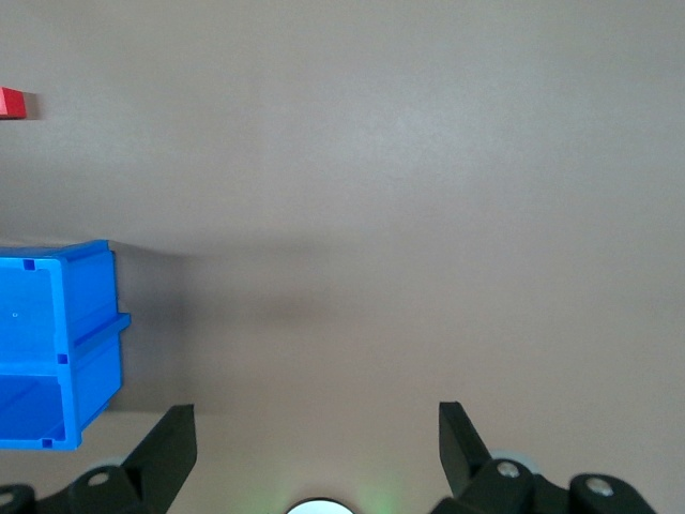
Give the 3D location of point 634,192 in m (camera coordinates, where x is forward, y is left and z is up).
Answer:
(0.607, -0.428, 0.099)

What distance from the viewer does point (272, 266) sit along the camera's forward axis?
628 millimetres

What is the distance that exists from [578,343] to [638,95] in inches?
14.75

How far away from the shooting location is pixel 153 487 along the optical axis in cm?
11.7

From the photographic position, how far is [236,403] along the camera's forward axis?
0.671 m

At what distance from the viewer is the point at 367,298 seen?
2.093ft

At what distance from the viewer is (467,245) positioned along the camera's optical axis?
62.3cm

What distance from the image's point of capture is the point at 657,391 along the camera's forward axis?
2.190ft

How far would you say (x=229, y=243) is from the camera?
62.2cm

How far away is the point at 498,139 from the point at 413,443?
49.9 centimetres

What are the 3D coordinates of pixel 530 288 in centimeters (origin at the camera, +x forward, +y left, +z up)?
(63.5, -28.5, -4.6)

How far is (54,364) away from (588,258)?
0.844m

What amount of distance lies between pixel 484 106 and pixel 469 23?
11.3cm

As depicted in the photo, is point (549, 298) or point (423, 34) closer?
point (423, 34)

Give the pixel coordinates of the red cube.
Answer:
(12, 103)

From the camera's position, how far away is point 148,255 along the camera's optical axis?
625 mm

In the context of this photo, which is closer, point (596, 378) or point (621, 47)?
point (621, 47)

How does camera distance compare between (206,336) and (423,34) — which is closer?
(423,34)
